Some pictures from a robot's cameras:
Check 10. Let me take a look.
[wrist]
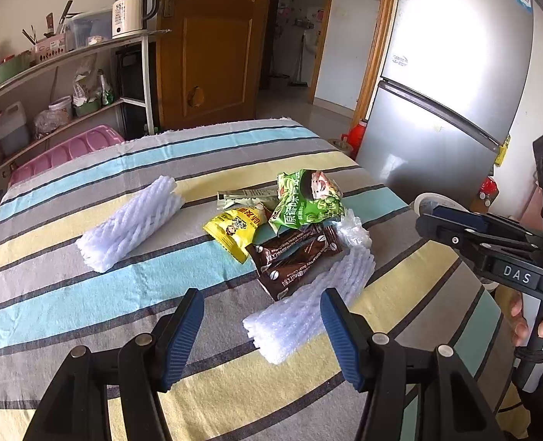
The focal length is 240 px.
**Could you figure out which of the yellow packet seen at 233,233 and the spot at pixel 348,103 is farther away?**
The spot at pixel 348,103

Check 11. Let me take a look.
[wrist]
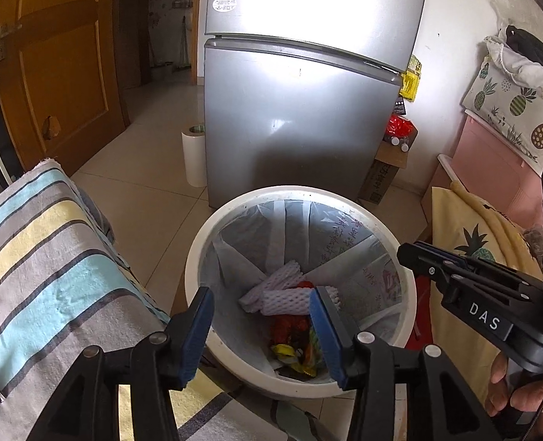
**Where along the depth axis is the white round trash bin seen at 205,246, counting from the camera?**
230 millimetres

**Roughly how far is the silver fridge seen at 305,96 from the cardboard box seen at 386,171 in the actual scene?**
599 millimetres

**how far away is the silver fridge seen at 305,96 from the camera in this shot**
491 millimetres

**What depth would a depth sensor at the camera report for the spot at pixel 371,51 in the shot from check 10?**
954 millimetres

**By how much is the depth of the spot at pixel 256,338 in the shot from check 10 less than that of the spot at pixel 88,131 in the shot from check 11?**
843 millimetres

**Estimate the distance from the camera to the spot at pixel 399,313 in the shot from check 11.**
210 millimetres

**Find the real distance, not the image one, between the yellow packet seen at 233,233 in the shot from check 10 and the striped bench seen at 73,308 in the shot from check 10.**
154 millimetres

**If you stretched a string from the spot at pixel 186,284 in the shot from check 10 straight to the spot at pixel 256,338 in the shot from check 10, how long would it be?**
71 millimetres

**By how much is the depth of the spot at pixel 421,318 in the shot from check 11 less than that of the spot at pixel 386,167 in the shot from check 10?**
272 millimetres

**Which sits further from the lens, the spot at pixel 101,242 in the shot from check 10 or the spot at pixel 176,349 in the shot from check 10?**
The spot at pixel 101,242 in the shot from check 10

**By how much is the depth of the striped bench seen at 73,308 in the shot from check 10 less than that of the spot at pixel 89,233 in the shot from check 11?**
47 millimetres

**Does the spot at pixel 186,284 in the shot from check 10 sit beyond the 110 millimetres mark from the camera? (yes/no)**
Yes

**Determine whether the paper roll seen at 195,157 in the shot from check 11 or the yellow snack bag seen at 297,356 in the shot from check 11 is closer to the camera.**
The yellow snack bag

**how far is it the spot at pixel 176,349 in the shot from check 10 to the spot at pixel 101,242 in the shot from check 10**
132 millimetres

